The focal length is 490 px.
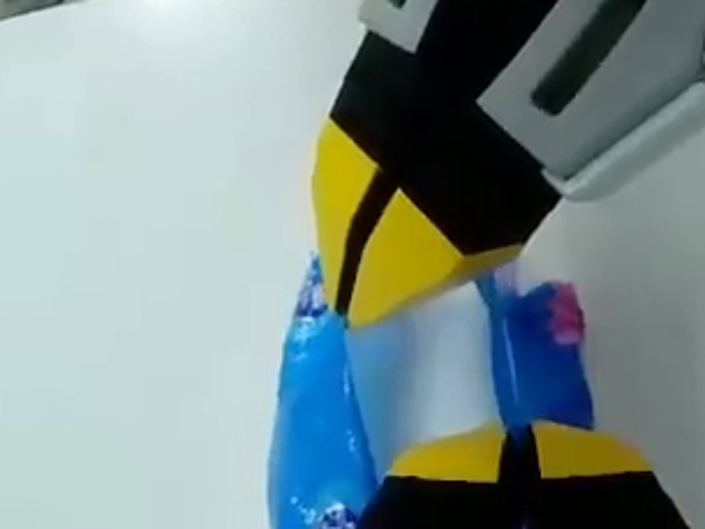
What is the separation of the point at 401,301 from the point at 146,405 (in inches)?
5.75

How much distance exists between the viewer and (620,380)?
0.548 feet

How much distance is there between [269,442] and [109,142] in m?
0.220

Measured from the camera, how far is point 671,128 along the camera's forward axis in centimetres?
5.7

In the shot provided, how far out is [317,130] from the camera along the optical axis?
0.266 metres

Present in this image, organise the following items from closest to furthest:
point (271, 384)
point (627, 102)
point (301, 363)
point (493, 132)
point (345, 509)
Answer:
1. point (627, 102)
2. point (493, 132)
3. point (345, 509)
4. point (301, 363)
5. point (271, 384)

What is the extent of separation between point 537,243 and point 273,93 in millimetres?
185

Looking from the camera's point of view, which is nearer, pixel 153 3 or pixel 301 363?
pixel 301 363

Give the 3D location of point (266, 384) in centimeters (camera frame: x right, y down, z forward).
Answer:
(-3.6, 4.7, 19.0)

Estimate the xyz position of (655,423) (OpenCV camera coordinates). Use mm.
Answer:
(110, 66, 154)

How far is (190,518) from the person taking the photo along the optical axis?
16.4 centimetres

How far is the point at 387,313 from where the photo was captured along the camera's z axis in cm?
10.7

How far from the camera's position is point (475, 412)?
0.565 ft

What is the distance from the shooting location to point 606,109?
61mm

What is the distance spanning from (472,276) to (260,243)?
0.152 metres

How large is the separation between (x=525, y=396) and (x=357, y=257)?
0.058 metres

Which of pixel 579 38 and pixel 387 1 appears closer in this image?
pixel 579 38

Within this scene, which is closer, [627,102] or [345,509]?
[627,102]

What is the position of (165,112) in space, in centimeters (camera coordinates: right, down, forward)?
(-13.0, -9.2, 29.6)

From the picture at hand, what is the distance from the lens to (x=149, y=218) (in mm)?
247

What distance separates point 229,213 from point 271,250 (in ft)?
0.112

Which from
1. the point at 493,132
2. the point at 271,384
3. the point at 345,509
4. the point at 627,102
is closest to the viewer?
the point at 627,102

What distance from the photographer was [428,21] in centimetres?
8.2
